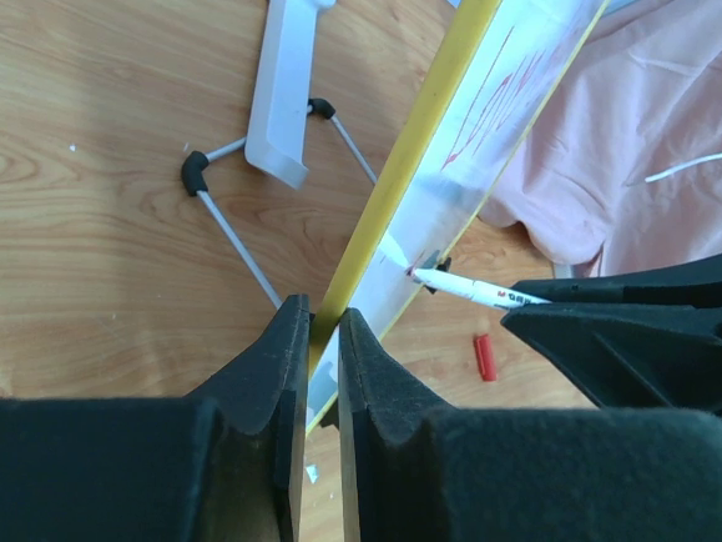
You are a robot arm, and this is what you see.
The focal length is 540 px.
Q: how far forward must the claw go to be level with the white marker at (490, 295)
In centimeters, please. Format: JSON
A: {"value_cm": 5.6}
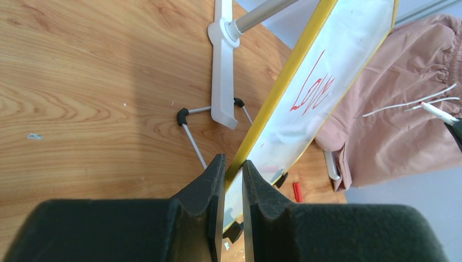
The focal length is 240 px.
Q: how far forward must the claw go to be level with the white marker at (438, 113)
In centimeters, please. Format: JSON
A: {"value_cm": 13.0}
